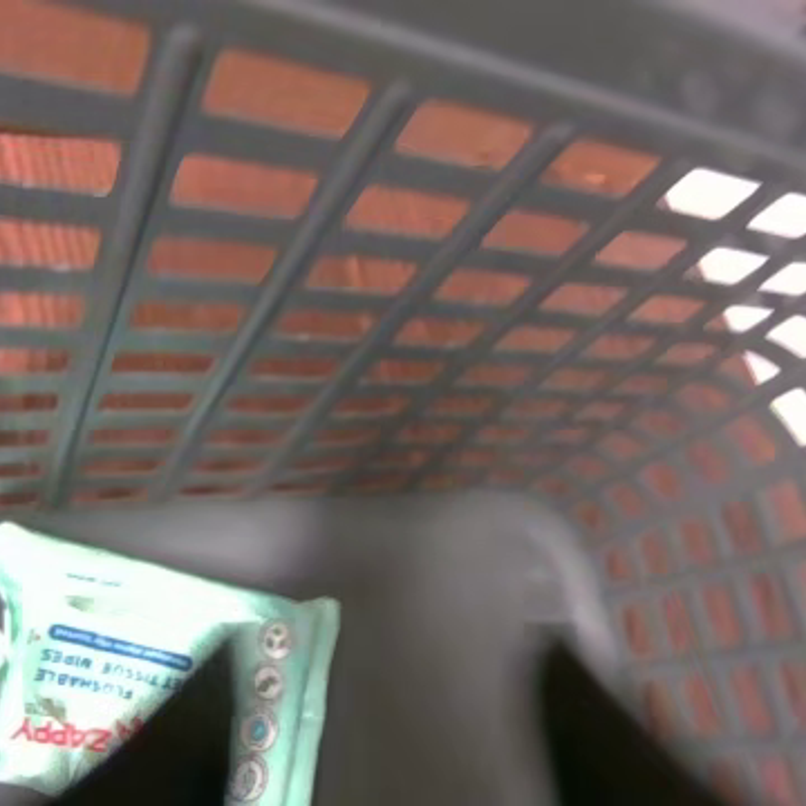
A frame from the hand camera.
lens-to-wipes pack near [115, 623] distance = 9.4 inches
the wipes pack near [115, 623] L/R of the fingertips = Left
